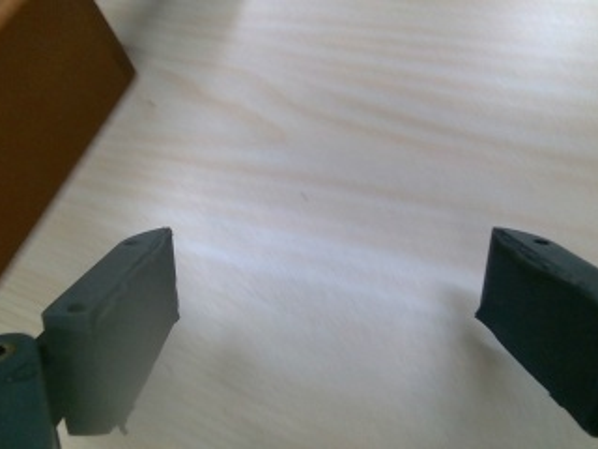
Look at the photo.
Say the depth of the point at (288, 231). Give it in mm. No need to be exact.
134

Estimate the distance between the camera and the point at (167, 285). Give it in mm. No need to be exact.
89

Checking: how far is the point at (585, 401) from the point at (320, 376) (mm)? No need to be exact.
62

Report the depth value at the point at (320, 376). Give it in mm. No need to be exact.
112

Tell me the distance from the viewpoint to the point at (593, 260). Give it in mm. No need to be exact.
117

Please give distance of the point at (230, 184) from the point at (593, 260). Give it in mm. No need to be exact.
115

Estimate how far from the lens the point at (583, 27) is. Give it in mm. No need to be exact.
157

